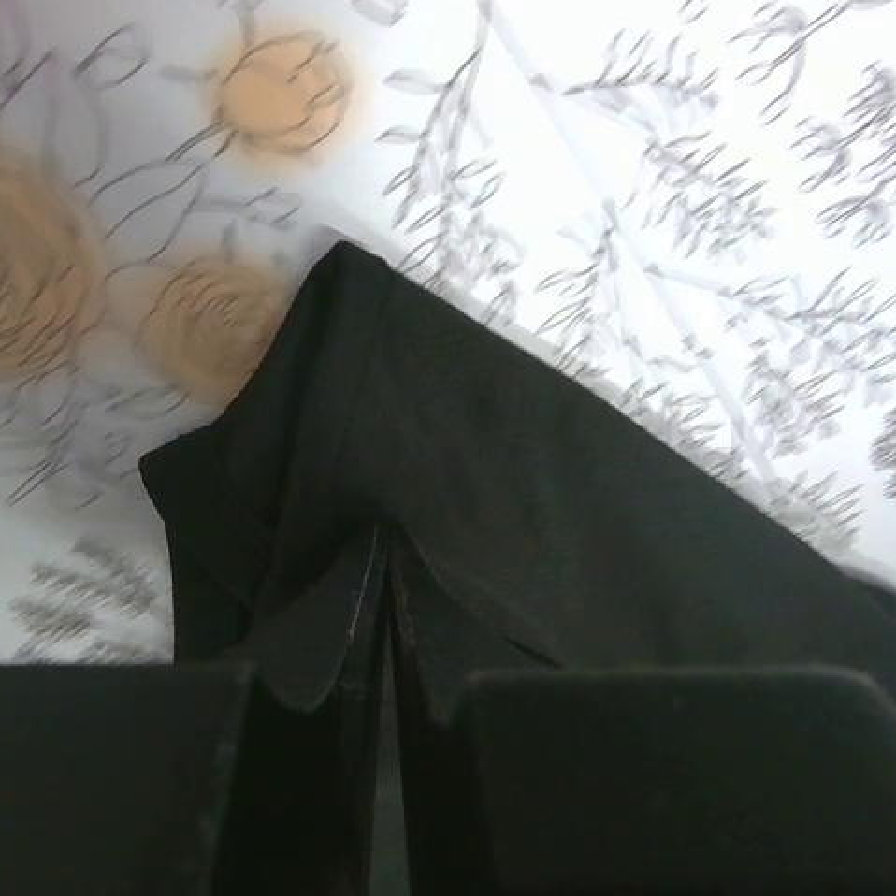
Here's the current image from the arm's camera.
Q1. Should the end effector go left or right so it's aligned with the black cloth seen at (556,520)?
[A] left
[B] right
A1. B

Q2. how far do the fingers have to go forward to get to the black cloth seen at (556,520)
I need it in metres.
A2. 0.006 metres

